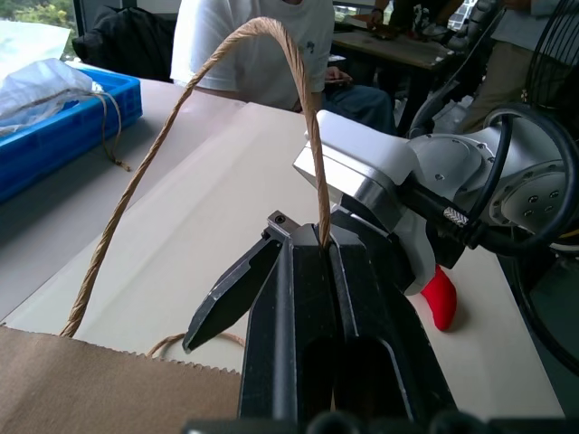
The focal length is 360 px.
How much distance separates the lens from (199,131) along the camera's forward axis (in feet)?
1.730

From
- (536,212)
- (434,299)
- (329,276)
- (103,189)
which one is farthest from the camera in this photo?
(103,189)

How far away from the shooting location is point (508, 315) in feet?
0.993

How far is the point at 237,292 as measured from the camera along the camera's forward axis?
0.166m

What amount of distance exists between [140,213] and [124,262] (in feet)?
0.229

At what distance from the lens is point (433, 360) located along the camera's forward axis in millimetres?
61

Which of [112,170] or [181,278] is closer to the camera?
[181,278]

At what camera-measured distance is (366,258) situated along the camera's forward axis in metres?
0.075

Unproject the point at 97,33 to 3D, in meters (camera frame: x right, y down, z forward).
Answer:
(-0.425, -0.410, 0.786)

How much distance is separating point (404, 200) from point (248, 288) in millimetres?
81

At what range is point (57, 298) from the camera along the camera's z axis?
25.6 centimetres

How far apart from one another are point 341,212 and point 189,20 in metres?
0.755

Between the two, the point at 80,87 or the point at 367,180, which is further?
the point at 80,87

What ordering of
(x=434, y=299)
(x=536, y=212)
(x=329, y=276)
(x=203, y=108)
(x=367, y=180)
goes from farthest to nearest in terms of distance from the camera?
(x=203, y=108) → (x=434, y=299) → (x=536, y=212) → (x=367, y=180) → (x=329, y=276)

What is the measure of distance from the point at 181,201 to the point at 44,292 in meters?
0.153

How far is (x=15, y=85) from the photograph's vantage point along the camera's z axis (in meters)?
0.364

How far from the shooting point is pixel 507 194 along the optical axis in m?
0.193

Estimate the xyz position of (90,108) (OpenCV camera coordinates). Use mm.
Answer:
(-230, -127, 413)

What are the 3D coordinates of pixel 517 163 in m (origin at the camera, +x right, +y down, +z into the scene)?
(0.120, -0.029, 0.185)

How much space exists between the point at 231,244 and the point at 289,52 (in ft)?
0.817

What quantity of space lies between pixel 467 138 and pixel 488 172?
0.086ft

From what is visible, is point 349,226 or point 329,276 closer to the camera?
point 329,276

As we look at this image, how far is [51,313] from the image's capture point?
245 millimetres
